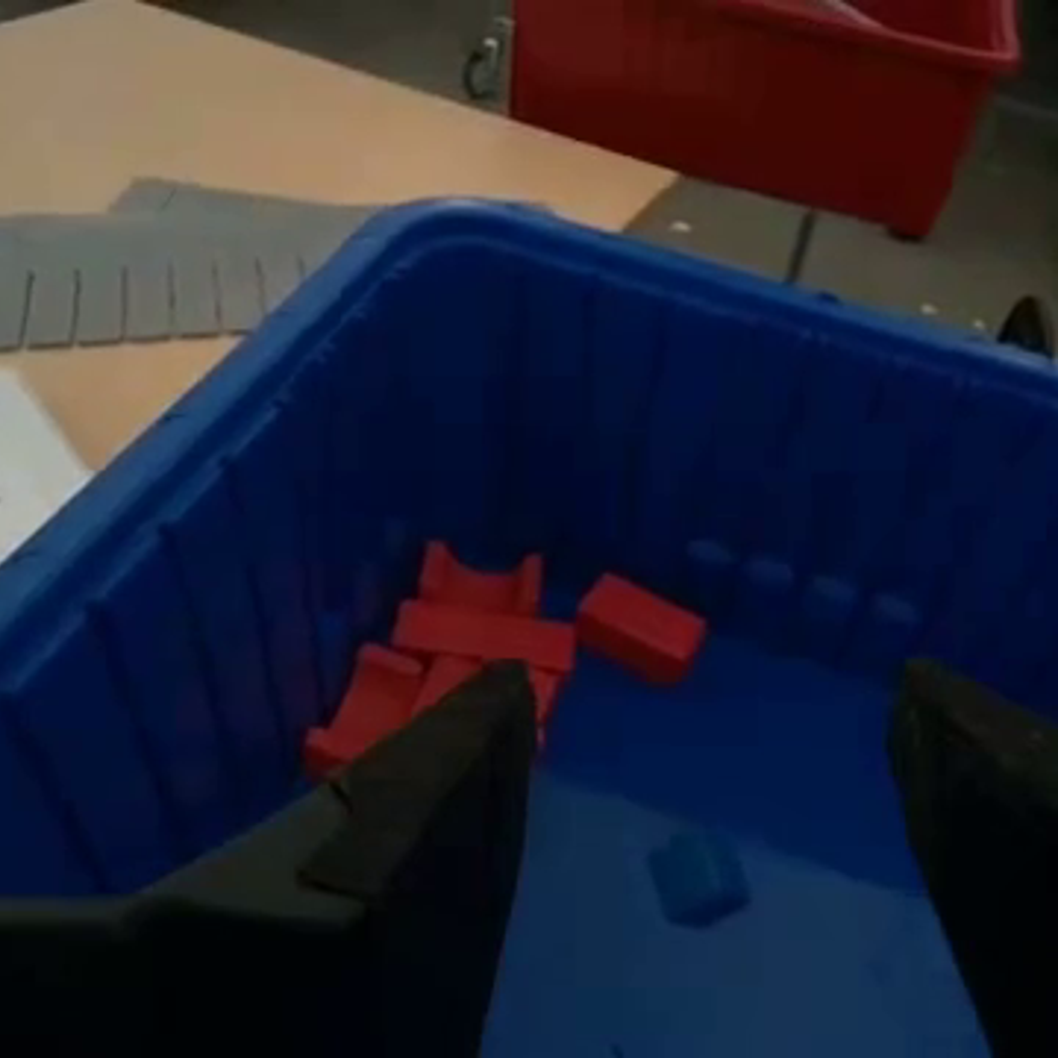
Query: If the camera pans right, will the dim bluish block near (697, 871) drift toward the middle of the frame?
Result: yes
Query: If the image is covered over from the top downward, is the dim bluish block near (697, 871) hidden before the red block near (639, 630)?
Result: no
